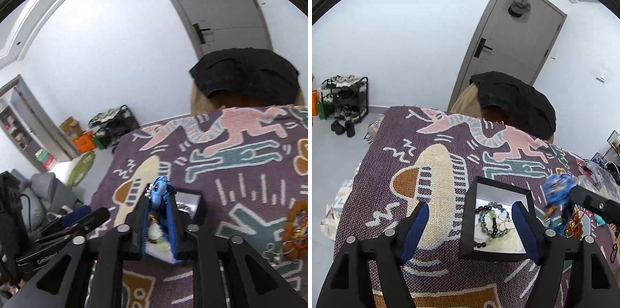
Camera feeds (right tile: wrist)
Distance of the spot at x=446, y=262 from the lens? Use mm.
Approx. 160 mm
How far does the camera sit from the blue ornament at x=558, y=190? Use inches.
Approx. 5.3 in
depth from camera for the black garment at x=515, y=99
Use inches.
Approx. 24.2 in
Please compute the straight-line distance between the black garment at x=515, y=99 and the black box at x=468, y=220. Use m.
Approx. 0.598 m
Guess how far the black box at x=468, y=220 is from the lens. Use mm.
Approx. 181 mm
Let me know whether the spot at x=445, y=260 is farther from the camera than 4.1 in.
Yes
